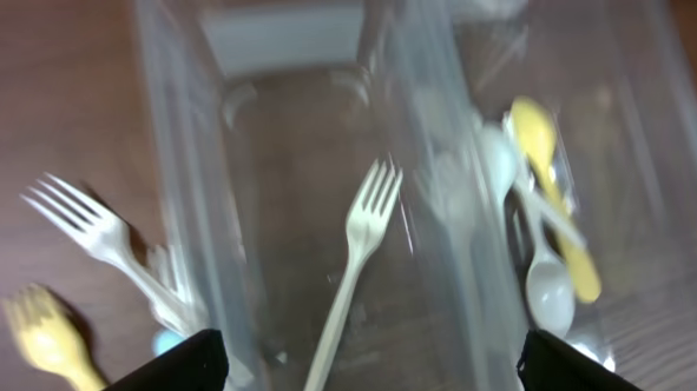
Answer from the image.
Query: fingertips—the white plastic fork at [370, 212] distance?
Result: 0.177m.
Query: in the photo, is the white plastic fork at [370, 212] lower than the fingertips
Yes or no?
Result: No.
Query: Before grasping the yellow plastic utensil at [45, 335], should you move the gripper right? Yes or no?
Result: No.
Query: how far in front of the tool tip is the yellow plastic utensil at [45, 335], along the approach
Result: 0.096m.
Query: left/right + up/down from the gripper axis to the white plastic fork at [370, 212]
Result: Left 0.005m, down 0.046m.
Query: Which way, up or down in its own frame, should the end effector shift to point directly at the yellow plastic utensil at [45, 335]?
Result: Down.
